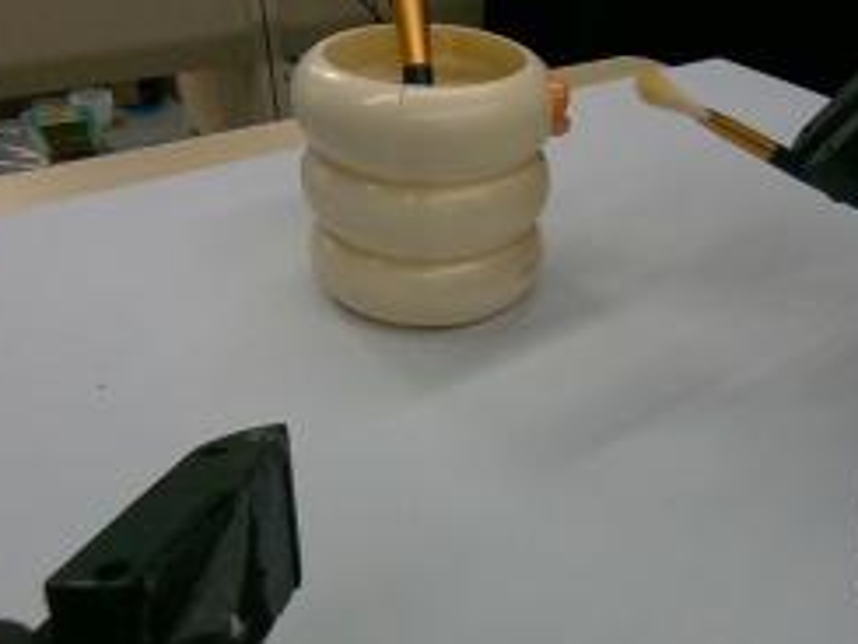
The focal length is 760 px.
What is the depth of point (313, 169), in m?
0.294
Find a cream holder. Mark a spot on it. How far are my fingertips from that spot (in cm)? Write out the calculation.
Where the fingertips would meet: at (586, 463), depth ≈ 11.4 cm
Cream holder: at (421, 159), depth ≈ 26.9 cm
Forward = object depth − fingertip depth = 26.9 − 11.4 = 15.5 cm
Right of the fingertips ≈ -4.5 cm
Down from the fingertips ≈ -9.7 cm
Total distance = √(forward² + right² + down²) = √(15.5² + (-4.5)² + (-9.7)²) = 18.8 cm
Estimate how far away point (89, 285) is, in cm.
33.3
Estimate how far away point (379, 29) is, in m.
0.315
